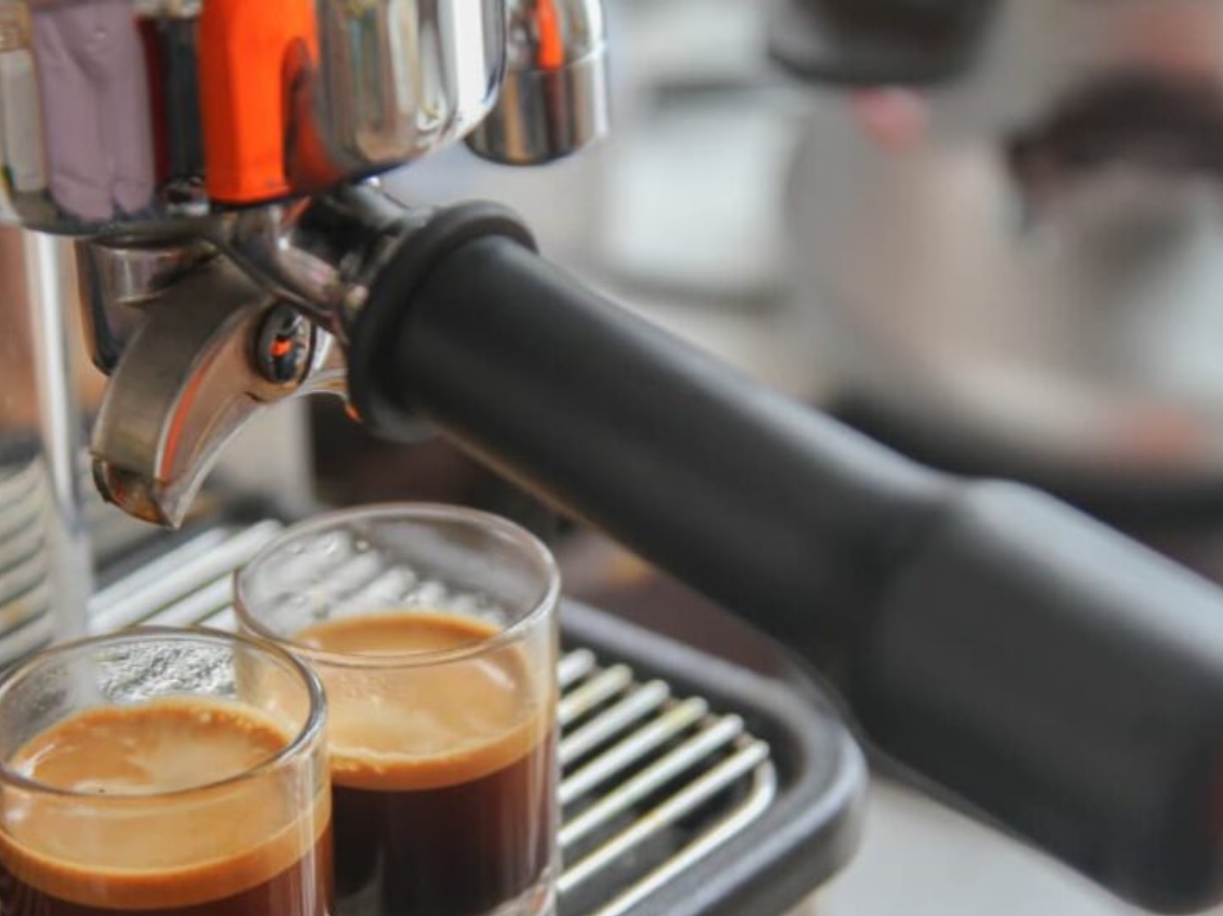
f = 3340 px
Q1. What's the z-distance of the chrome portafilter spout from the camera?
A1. 42 cm

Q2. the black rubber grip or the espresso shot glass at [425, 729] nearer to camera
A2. the black rubber grip

